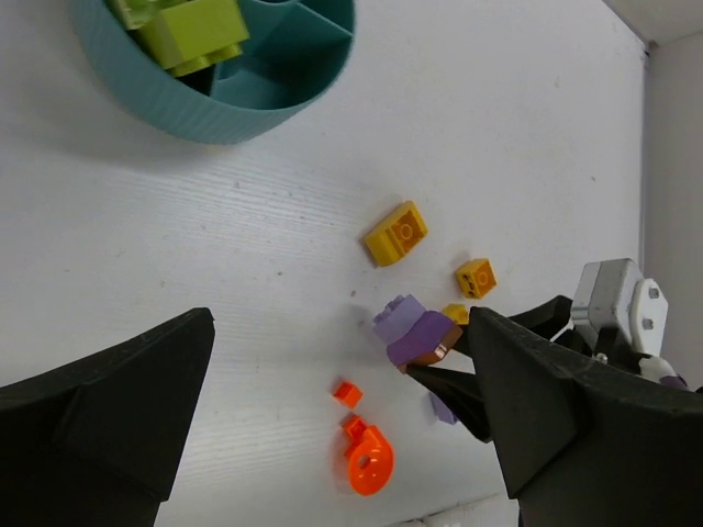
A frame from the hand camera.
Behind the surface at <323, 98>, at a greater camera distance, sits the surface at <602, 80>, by 0.289 metres.
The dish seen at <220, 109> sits 0.216 metres from the camera.
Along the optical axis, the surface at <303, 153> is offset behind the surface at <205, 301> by 0.047 metres.
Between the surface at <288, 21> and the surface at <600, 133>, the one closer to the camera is the surface at <288, 21>.
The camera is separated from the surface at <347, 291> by 0.369 metres.
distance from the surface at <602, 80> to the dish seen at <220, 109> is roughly 0.654 metres
